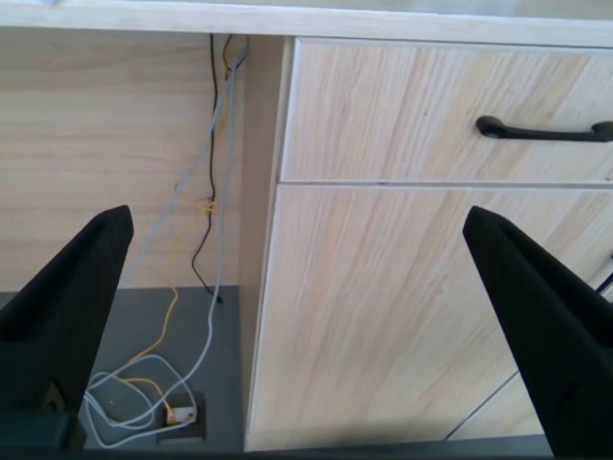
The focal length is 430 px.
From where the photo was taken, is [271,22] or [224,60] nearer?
[271,22]

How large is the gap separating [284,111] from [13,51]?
2.033 ft

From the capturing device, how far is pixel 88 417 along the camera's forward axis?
3.080ft

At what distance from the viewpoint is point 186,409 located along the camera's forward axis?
0.962 meters

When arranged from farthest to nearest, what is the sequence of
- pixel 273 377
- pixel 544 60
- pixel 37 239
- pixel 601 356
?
1. pixel 37 239
2. pixel 273 377
3. pixel 544 60
4. pixel 601 356

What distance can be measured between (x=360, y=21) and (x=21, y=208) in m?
0.939

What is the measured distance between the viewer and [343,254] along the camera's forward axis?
0.469 metres

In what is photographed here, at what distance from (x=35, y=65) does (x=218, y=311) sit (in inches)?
27.56

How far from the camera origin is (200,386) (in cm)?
100.8

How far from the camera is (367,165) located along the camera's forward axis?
14.80 inches

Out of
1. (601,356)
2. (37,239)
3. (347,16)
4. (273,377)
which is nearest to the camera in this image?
(601,356)

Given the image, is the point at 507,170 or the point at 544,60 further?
the point at 507,170

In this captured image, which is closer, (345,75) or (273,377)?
(345,75)

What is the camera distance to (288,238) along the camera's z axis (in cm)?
44.2

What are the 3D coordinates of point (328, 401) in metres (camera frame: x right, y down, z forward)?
(0.037, 0.304, 0.750)

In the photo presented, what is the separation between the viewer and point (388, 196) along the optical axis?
0.408m

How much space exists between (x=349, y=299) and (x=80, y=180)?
66.7 centimetres

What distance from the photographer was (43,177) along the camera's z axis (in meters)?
0.866

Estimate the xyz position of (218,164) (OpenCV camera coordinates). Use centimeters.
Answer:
(-18.2, -13.2, 87.1)

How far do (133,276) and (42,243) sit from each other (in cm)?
24.0

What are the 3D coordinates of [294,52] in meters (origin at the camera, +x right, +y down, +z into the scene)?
(-0.009, -0.120, 0.296)

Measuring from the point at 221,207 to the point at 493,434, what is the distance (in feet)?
2.498

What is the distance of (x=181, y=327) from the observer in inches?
42.76
